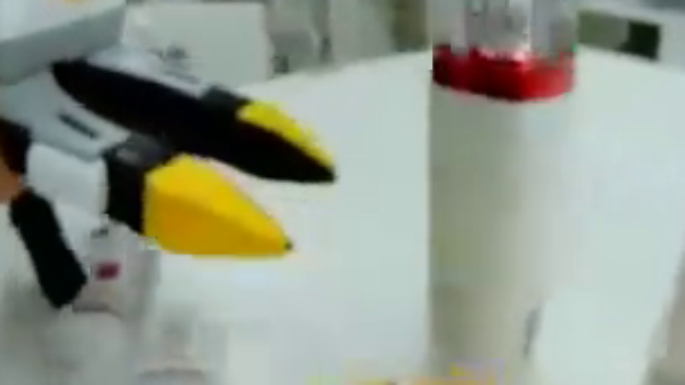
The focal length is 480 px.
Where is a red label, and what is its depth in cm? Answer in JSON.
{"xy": [517, 77], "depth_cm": 12.3}
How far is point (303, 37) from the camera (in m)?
3.780
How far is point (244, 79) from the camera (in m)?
2.095
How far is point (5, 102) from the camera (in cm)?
13.2
